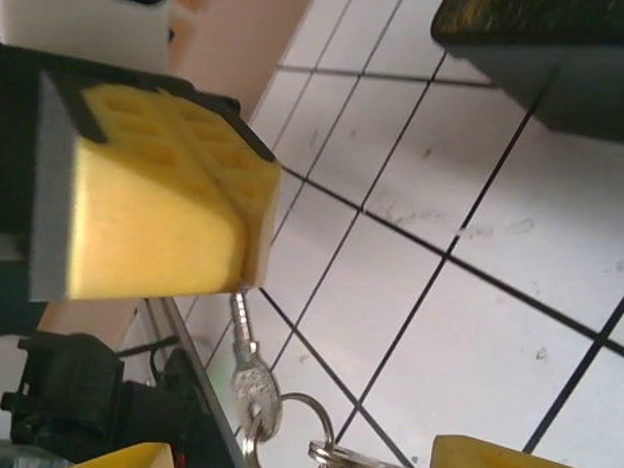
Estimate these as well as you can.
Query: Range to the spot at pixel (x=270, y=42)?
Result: roughly 66.8 centimetres
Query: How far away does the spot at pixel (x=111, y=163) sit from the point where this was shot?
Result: roughly 10.2 centimetres
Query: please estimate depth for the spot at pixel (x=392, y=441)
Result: roughly 27.6 centimetres
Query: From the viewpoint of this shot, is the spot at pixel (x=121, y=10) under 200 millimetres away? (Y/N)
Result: Y
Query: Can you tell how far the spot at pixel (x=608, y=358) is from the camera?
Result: roughly 20.8 centimetres
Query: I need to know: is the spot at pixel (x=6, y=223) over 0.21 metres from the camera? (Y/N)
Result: N
